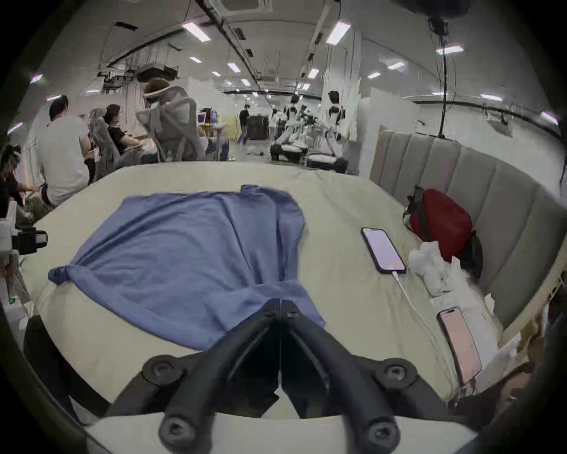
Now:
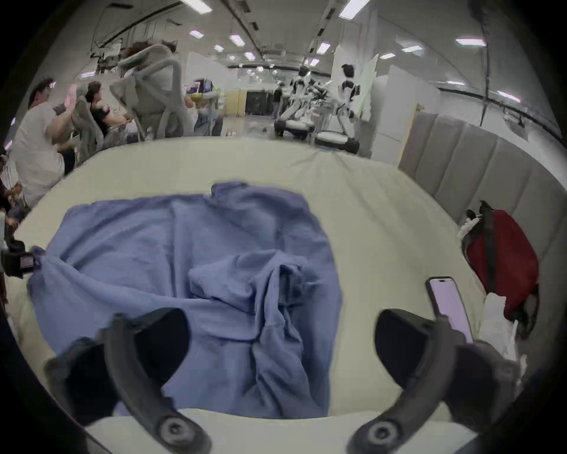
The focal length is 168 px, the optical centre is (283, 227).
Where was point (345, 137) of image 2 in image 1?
[333, 158]
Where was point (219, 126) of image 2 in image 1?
[225, 152]
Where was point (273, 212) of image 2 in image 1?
[272, 197]
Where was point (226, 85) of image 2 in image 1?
[224, 111]
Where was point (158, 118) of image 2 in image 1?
[176, 144]
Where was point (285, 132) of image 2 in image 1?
[280, 156]
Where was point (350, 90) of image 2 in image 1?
[336, 114]
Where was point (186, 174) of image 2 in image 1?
[216, 183]
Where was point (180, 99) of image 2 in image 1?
[195, 129]
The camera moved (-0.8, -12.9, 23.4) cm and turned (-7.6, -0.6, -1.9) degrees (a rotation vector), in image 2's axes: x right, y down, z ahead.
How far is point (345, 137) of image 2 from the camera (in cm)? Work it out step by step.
In image 1: (333, 158)
Lens distortion: too large to triangulate
Depth ≈ 220.9 cm
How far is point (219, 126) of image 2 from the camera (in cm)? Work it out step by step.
In image 1: (225, 152)
Lens distortion: too large to triangulate
Depth ≈ 126.7 cm
